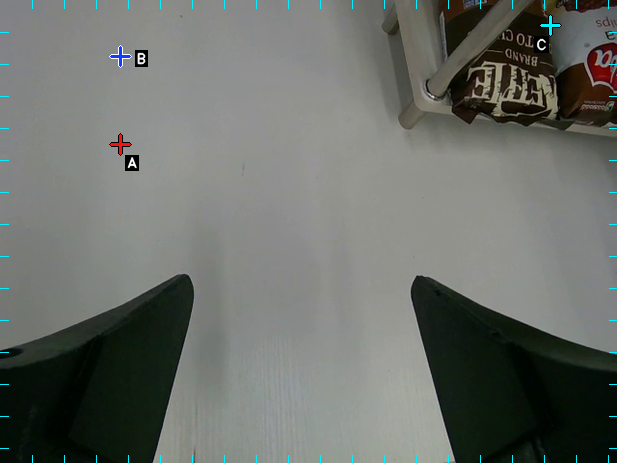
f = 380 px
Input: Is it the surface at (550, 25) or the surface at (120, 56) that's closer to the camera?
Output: the surface at (120, 56)
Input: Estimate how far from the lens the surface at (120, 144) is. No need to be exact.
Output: ~15 inches
